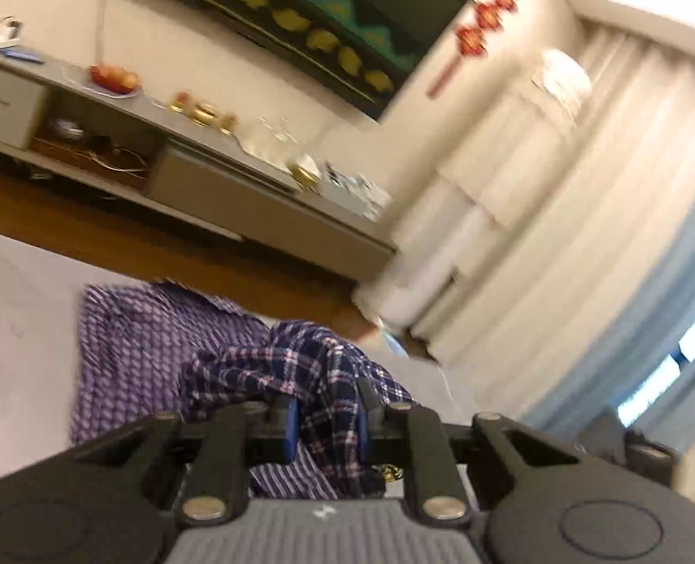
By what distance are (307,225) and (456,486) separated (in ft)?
5.04

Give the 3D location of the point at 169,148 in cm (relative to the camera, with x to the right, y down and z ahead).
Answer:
(-56.9, -43.9, 118.0)

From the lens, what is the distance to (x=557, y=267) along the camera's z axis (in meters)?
1.73

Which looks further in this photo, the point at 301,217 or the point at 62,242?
the point at 301,217

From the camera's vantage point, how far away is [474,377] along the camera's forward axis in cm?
185.7

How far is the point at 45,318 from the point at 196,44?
1.34 m

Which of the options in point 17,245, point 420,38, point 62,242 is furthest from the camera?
point 420,38

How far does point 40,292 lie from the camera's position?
12.93 inches

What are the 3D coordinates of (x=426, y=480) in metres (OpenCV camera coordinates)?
(0.015, 0.036, 0.066)

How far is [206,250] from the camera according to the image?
1.53 meters

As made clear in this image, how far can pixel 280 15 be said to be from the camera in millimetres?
1223

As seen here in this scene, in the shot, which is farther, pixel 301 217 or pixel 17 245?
pixel 301 217

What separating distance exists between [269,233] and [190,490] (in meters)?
1.50

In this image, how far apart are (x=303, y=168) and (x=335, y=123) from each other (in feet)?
0.81

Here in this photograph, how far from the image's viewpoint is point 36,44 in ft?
3.13

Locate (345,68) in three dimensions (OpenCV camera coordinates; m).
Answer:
(0.001, -0.845, 1.449)

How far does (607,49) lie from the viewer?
1681 mm

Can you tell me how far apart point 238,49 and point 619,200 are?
5.859ft

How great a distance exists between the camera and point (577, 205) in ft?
5.62

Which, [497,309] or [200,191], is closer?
[200,191]

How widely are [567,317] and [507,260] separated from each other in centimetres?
40.9

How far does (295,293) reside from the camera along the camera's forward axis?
172.3 centimetres

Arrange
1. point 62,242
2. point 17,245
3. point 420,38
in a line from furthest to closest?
point 420,38, point 62,242, point 17,245
